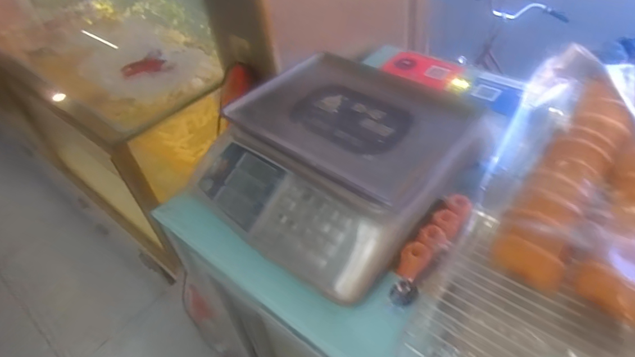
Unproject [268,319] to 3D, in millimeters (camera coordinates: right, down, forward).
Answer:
(-95, 277, 825)

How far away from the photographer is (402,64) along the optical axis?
0.85 meters

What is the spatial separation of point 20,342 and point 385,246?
1.34 m

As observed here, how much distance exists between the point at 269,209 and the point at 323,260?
10.7cm

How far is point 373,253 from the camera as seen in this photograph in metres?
0.49

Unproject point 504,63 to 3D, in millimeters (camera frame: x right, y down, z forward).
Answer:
(890, -548, 1916)

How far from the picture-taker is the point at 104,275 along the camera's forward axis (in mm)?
1571

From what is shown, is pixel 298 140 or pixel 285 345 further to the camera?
pixel 285 345

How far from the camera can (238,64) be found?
2.605 ft

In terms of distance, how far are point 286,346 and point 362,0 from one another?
0.72 metres

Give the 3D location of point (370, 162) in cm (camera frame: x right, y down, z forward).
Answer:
(6.8, -2.0, 52.5)

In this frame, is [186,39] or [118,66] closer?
[118,66]

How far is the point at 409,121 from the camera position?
22.86 inches

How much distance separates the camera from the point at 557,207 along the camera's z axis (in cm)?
42.1

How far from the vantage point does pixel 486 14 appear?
1759 mm

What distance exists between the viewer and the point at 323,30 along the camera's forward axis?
2.635 ft

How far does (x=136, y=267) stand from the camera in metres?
1.58

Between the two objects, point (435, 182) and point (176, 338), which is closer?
point (435, 182)

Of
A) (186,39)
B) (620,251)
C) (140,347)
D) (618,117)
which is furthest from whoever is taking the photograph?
(140,347)

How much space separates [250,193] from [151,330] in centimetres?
112.6

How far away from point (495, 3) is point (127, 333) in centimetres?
191.8

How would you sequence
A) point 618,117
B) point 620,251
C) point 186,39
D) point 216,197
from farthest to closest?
1. point 186,39
2. point 216,197
3. point 618,117
4. point 620,251

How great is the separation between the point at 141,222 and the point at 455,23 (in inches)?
58.08
